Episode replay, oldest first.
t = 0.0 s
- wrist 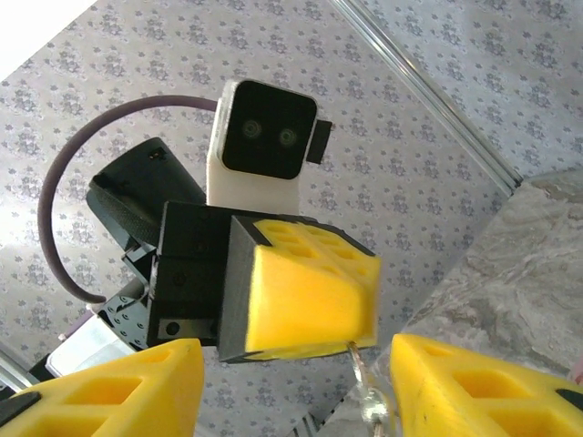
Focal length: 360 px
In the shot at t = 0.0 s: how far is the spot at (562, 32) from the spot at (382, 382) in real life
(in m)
The spot at (382, 382) and the spot at (562, 32) sit about 0.656 m from each other.
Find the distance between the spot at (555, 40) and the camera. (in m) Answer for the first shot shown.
The depth of the spot at (555, 40) is 0.561 m.
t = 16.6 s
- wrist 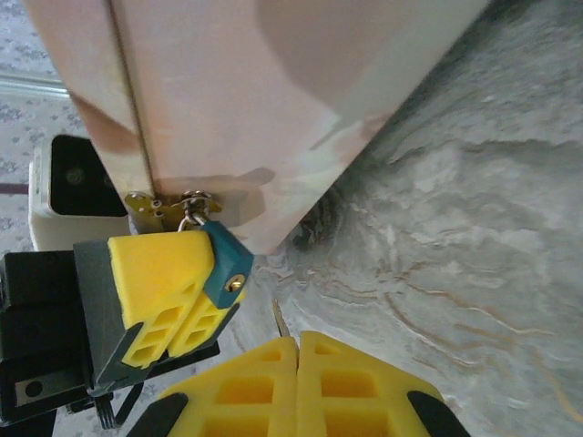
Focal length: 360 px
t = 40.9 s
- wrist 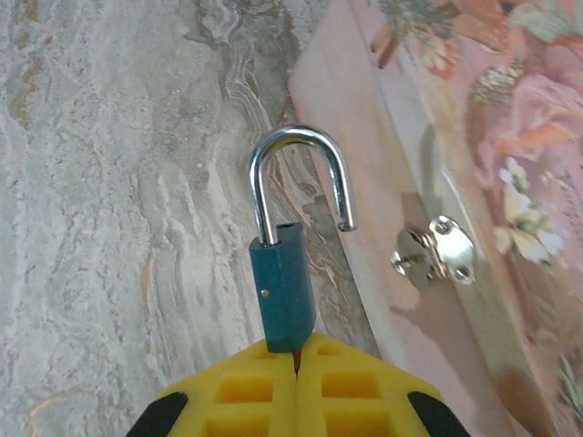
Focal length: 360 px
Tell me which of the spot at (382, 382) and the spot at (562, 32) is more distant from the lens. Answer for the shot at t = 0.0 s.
Between the spot at (382, 382) and the spot at (562, 32), the greater distance from the camera belongs to the spot at (382, 382).
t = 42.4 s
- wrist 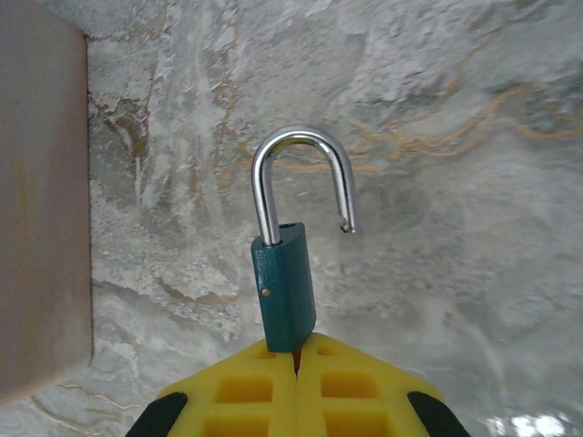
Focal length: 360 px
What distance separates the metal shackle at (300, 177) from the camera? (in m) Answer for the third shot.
The distance from the camera to the metal shackle at (300, 177) is 0.190 m.
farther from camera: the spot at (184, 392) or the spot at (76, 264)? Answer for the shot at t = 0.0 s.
As for the spot at (184, 392) and the spot at (76, 264), the farther away is the spot at (76, 264).
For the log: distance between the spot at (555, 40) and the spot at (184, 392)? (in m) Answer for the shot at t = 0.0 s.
The 3D distance between the spot at (555, 40) and the spot at (184, 392) comes to 0.729 m.
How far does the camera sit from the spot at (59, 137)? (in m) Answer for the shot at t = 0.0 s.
The range from the camera to the spot at (59, 137) is 0.709 m.
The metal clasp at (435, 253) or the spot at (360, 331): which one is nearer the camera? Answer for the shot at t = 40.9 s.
Of the metal clasp at (435, 253) and the spot at (360, 331), the shallower in depth is the metal clasp at (435, 253).
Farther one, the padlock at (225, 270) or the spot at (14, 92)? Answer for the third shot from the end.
Of the padlock at (225, 270) and the spot at (14, 92), the more distant from the viewpoint is the spot at (14, 92).
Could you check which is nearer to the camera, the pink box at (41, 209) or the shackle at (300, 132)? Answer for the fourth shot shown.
Weighing the pink box at (41, 209) against the shackle at (300, 132) for camera distance, the nearer is the shackle.
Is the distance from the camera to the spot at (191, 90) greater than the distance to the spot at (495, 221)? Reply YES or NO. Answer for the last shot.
YES
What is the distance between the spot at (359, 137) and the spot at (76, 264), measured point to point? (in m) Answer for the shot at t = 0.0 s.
The segment joining the spot at (359, 137) and the spot at (76, 264) has a length of 0.660 m.
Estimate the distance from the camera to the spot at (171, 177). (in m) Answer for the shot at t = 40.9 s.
The spot at (171, 177) is at a depth of 0.166 m.
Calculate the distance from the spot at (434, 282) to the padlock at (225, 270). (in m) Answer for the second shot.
The estimated distance from the padlock at (225, 270) to the spot at (434, 282) is 0.079 m.
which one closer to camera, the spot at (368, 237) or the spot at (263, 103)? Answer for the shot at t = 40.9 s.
Of the spot at (368, 237) and the spot at (263, 103), the shallower in depth is the spot at (368, 237).
